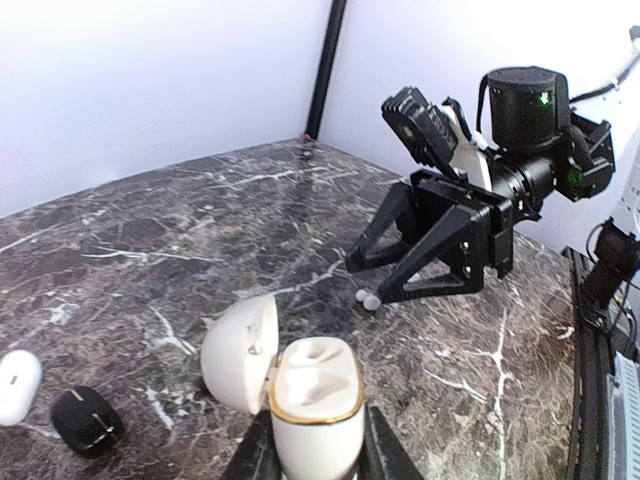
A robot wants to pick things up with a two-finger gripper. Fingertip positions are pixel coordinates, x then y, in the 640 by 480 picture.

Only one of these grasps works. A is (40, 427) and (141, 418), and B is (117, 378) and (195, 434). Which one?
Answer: A

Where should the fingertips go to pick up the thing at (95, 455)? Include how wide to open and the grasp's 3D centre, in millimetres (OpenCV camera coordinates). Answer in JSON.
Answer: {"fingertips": [[60, 394], [121, 459]], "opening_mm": 74, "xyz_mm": [-158, 130, 183]}

